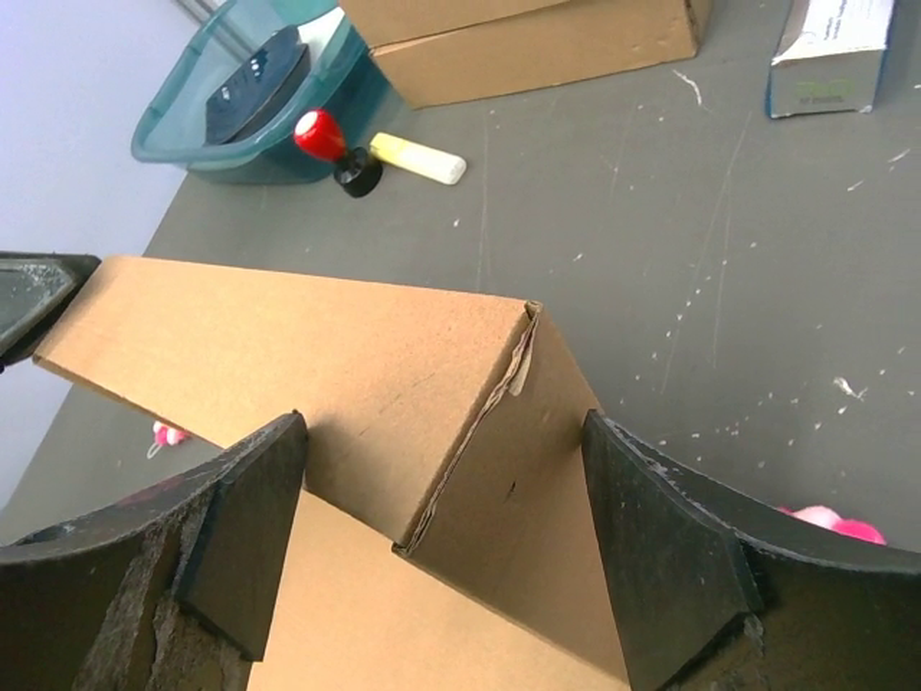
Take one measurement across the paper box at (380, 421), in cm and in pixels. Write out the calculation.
Actual span ≈ 5.8 cm
Edge pixels: (334, 506), (451, 292)
Apparent span = sqrt((451 - 334)^2 + (506 - 292)^2) = 244 px
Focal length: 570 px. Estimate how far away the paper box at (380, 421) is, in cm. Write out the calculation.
Distance from the camera = focal length * actual span / apparent span = 570 * 5.8 / 244 = 13.5 cm
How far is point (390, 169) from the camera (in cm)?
50.3
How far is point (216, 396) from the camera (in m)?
0.173
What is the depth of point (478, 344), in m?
0.129
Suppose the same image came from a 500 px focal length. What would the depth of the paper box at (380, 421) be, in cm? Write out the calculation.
Distance from the camera = focal length * actual span / apparent span = 500 * 5.8 / 244 = 11.9 cm
